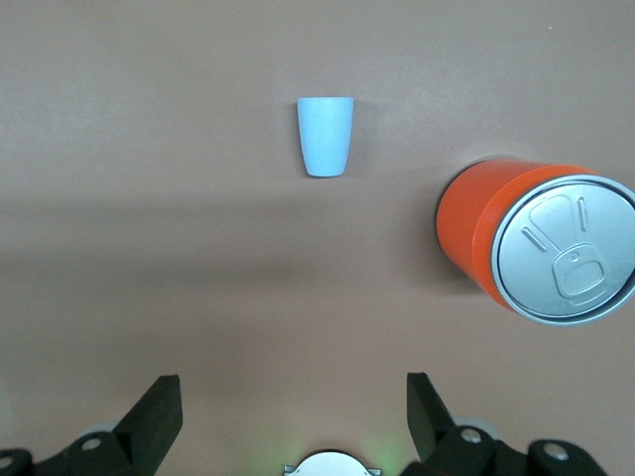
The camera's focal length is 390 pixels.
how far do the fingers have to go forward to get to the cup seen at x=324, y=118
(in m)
Estimated 0.360 meters.
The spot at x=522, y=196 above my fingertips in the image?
Yes.
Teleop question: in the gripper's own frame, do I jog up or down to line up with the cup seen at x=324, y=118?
Shift up.
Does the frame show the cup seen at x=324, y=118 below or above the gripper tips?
The cup seen at x=324, y=118 appears above the gripper tips in the frame.
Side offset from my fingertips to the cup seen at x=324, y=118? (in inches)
Around 0.8 inches to the right.
